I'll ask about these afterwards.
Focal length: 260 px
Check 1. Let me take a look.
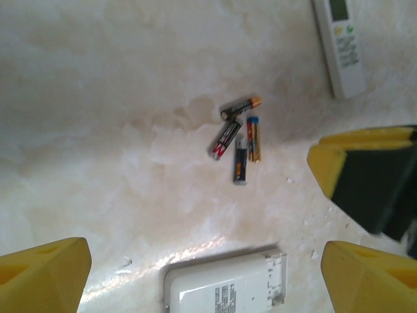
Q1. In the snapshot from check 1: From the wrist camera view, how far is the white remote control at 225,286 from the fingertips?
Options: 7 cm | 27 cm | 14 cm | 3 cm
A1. 14 cm

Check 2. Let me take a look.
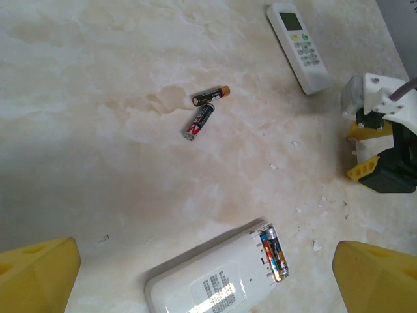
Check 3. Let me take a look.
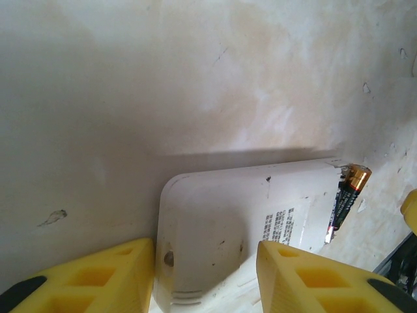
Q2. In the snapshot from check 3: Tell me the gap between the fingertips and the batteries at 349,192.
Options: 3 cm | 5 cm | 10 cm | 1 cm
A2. 10 cm

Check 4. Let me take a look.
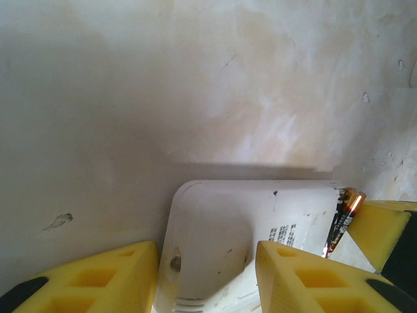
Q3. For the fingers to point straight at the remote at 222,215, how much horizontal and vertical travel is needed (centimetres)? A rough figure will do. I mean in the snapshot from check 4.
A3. Right by 0 cm, then up by 2 cm

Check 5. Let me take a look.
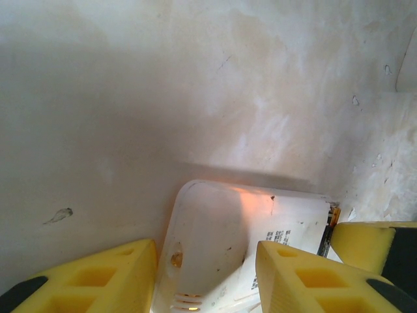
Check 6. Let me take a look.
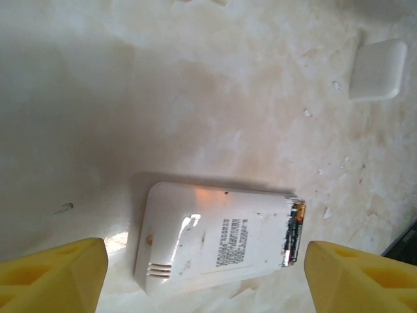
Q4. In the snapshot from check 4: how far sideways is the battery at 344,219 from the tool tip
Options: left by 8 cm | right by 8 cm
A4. right by 8 cm

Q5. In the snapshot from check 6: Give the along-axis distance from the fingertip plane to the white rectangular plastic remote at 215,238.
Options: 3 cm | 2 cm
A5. 3 cm

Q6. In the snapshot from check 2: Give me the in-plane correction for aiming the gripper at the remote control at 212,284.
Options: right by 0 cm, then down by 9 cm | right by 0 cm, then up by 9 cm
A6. right by 0 cm, then down by 9 cm

